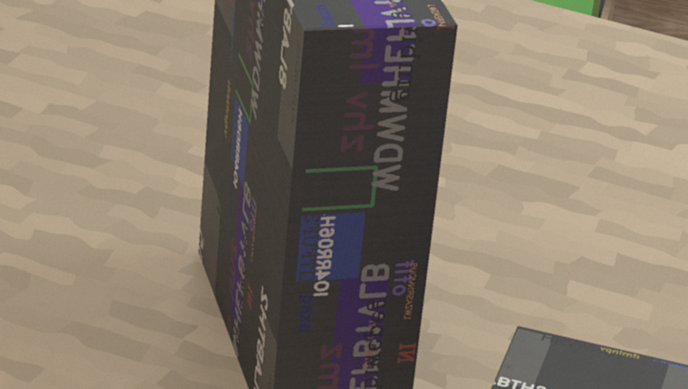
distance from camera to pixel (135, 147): 4.1ft
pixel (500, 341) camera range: 3.7ft
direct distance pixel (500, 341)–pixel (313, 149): 0.7ft
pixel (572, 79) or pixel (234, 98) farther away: pixel (572, 79)
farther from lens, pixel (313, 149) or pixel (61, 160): pixel (61, 160)
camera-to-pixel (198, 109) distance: 4.2ft
